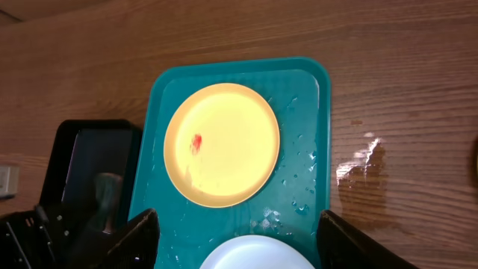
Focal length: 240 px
<question>Assuming the fingertips can cover 38 cm in a straight line, is the tray at (278,215) close enough for them to reach? Format: JSON</question>
<answer>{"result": true}</answer>
<question>Would the gripper's fingertips pass the plate at (222,141) on a forward move of 20 cm? Format: JSON</question>
<answer>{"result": false}</answer>
<question>Tell me if the tray at (278,215) is up or down from the plate at (222,141) in this photo. Format: JSON</question>
<answer>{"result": "down"}</answer>
<question>Are the fingertips left or right of the plate at (222,141) from this viewpoint? Format: JSON</question>
<answer>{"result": "right"}</answer>
